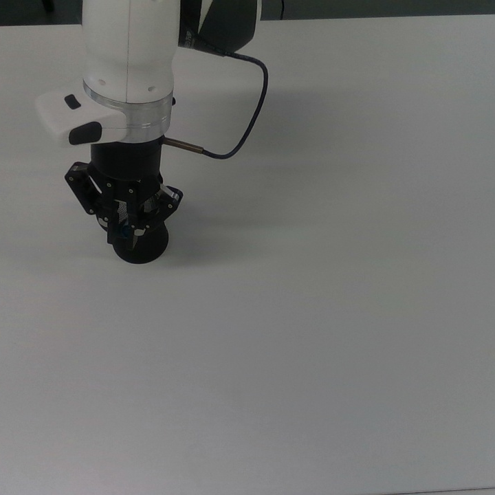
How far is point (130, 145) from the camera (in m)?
0.631
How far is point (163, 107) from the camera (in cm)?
60.7
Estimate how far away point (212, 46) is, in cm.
64.8
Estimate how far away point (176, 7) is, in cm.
54.2
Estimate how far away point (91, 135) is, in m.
0.591
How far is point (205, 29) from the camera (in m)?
0.626
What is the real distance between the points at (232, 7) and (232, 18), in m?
0.010
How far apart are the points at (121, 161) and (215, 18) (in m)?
0.174
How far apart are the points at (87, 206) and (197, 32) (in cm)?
24.2
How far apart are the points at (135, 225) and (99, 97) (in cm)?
18.6
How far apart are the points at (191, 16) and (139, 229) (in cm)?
25.6
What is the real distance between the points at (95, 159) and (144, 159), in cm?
5.5
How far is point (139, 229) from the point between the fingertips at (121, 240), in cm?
4.4
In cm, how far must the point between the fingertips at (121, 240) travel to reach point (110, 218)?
4.5
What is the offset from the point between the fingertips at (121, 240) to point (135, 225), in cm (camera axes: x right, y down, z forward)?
2.6, -1.8, -4.0
